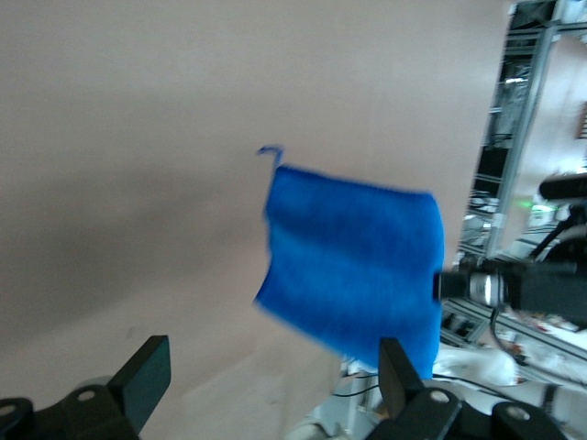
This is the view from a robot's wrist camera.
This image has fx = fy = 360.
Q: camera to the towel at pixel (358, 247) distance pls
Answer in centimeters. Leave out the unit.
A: 30.0
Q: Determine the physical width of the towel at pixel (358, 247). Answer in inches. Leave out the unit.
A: 5.6
